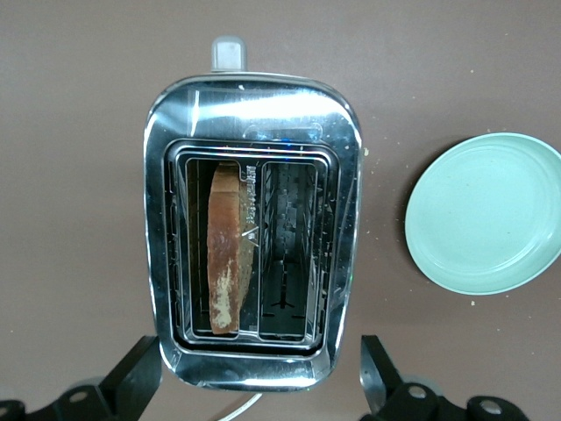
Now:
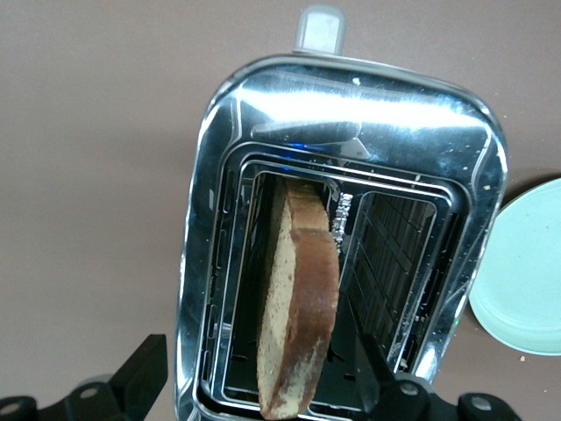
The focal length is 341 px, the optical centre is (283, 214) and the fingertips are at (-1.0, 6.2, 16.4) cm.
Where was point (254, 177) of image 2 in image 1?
[185, 163]
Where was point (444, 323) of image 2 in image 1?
[343, 253]
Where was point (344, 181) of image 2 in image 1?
[251, 157]
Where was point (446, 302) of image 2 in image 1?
[340, 236]
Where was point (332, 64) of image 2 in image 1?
[223, 77]
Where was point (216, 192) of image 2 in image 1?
[161, 178]
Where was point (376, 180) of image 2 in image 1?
[273, 153]
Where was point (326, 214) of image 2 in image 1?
[238, 182]
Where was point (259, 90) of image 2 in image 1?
[178, 102]
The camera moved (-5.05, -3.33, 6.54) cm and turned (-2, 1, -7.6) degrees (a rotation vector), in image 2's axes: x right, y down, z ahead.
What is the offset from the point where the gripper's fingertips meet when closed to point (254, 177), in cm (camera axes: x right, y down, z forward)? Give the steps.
In image 1: (185, 163)
Lens distortion: small
With the camera's turn undone = (185, 163) rotated by (2, -1, 7.6) degrees = (186, 137)
Parallax in x = 186 - 254 = -68 px
Pixels from centre = 186 - 283 = -97 px
Depth = (focal length * move right - pixels from centre * move ahead) / parallax = (341 * (-5.05) - (-97) * 6.54) / (-68) = (-1722.05 - (-634.38)) / (-68) = -1087.67 / (-68) = 16.0 cm
Right of the camera = (x - centre x) * depth / focal length = (254 - 283) * 16.0 / 341 = -1.4 cm
Down from the camera = (y - centre y) * depth / focal length = (177 - 214) * 16.0 / 341 = -1.7 cm
From the fingertips = (right, down, depth) - fingertips = (-1.4, -1.7, 16.0) - (-1.0, 6.2, 16.4) = (-0.4, -7.9, -0.4) cm
Between the fingers? no
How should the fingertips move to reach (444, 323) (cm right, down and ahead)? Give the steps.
In image 1: (343, 253)
Lens distortion: small
With the camera's turn undone = (343, 253) rotated by (2, -1, 7.6) degrees = (332, 248)
Parallax in x = 332 - 444 = -112 px
Pixels from centre = 332 - 283 = 49 px
Depth = (focal length * move right - pixels from centre * move ahead) / parallax = (341 * (-5.05) - 49 * 6.54) / (-112) = (-1722.05 - 320.46) / (-112) = -2042.51 / (-112) = 18.2 cm
Right of the camera = (x - centre x) * depth / focal length = (444 - 283) * 18.2 / 341 = 8.6 cm
Down from the camera = (y - centre y) * depth / focal length = (323 - 214) * 18.2 / 341 = 5.8 cm
From the fingertips = (right, down, depth) - fingertips = (8.6, 5.8, 18.2) - (-1.0, 6.2, 16.4) = (9.6, -0.4, 1.8) cm
Between the fingers? no
